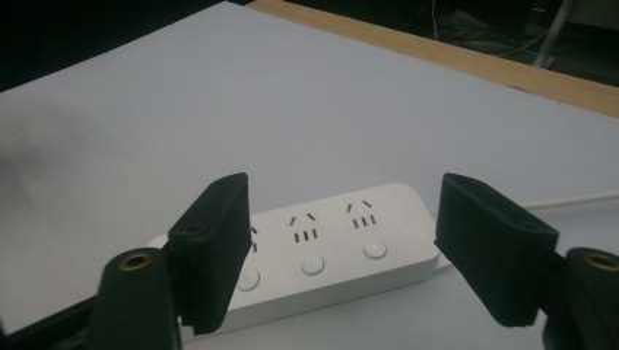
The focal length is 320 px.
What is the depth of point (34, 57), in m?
0.480
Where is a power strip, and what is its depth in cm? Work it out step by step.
Location: (342, 248)
Endpoints: (309, 204), (334, 304)
Size in pixels = √((334 - 309)² + (304 - 204)²) = 103 px
Real size ≈ 7.0 cm
Depth = focal length · real size / size in pixels = 320 · 7.0 / 103 = 21.7 cm
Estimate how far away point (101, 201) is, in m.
0.295
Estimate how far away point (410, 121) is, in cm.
32.9
